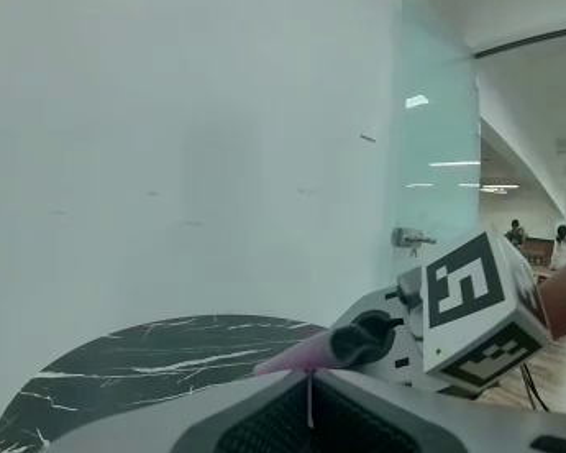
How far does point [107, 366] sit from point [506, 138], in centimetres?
342.3cm
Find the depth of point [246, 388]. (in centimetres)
8.2cm
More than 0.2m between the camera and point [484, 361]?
no
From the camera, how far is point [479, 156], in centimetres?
128.9cm
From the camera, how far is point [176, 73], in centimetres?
68.5cm
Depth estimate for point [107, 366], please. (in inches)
15.6in
